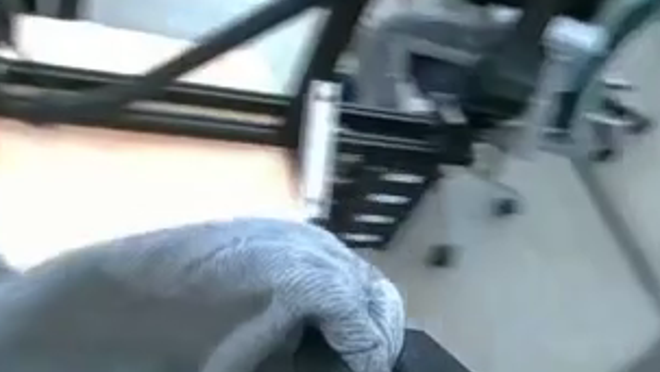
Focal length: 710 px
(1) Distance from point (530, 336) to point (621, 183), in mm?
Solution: 1064
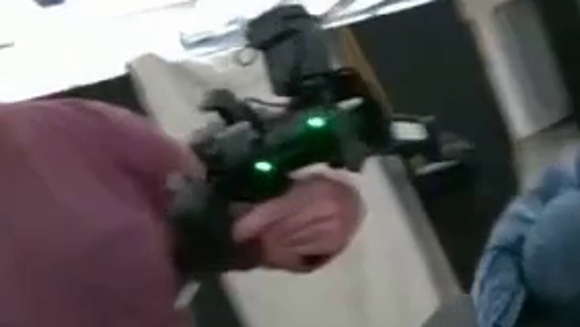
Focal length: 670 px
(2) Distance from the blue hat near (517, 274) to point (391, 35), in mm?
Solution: 2971
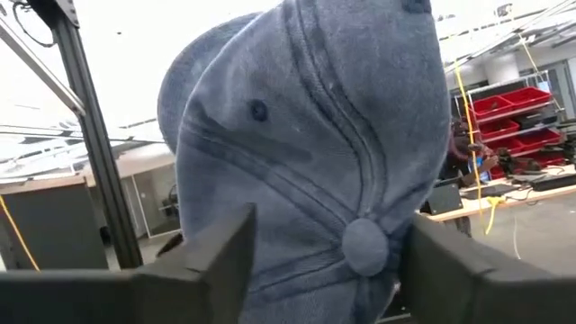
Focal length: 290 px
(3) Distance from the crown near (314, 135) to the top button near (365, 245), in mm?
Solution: 39
